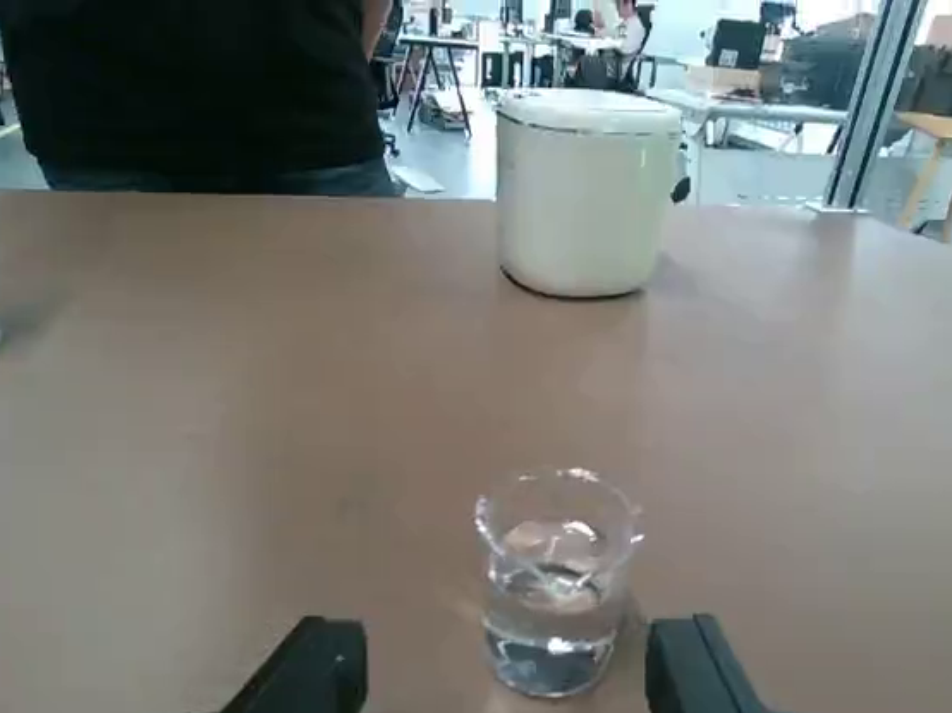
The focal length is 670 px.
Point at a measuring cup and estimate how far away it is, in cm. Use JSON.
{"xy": [557, 610], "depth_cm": 19.6}
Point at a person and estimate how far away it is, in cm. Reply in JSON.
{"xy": [186, 86], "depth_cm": 65.2}
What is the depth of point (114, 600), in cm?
23.0
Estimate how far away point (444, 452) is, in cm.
32.4
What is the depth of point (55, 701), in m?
0.196
